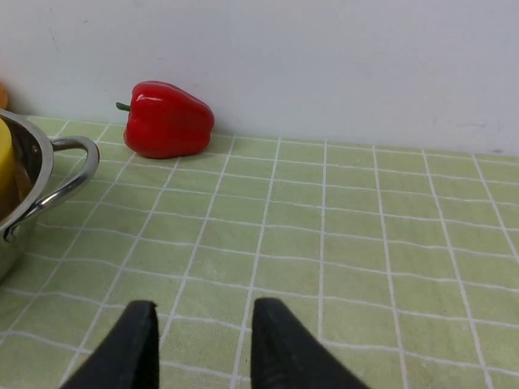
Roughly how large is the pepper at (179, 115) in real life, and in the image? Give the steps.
Real size ≈ 8.6 cm
Endpoints: (127, 124), (211, 111)
Apparent size = sqrt((211 - 127)^2 + (124 - 111)^2) = 85 px
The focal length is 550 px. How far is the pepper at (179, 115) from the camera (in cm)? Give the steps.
Distance from the camera = focal length * real size / apparent size = 550 * 8.6 / 85 = 55.6 cm
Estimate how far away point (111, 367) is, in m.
0.087
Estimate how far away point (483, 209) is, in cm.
47.7
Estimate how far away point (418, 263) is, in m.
0.415
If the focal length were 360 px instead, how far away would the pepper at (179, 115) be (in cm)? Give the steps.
Distance from the camera = focal length * real size / apparent size = 360 * 8.6 / 85 = 36.4 cm
